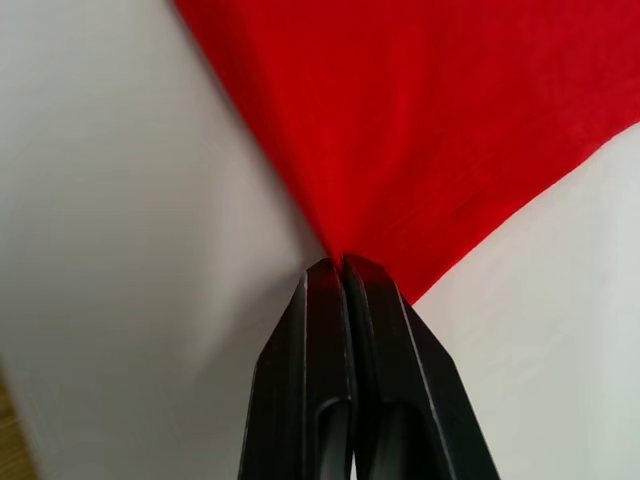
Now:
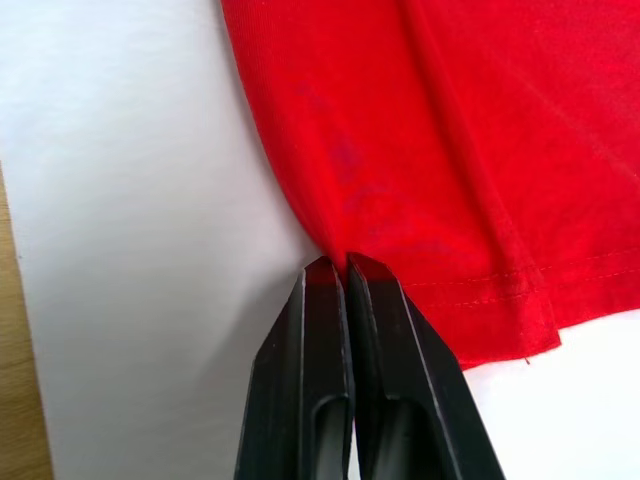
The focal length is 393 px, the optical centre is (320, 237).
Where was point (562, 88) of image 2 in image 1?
out of view
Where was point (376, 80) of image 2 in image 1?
out of view
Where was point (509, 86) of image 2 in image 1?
out of view
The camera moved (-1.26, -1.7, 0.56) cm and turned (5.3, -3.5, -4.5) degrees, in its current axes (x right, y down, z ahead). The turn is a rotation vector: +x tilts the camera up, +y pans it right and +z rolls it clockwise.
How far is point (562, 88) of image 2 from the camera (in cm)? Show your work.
In image 1: out of view, so can't triangulate
Depth: about 13.5 cm
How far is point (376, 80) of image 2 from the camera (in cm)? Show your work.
In image 1: out of view, so can't triangulate
Depth: about 11.7 cm
